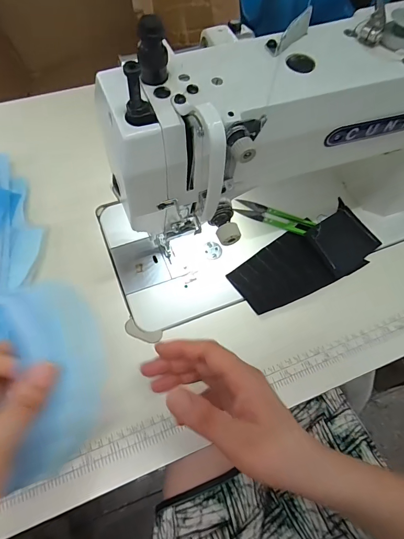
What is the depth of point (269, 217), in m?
0.444
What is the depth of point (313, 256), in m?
0.414
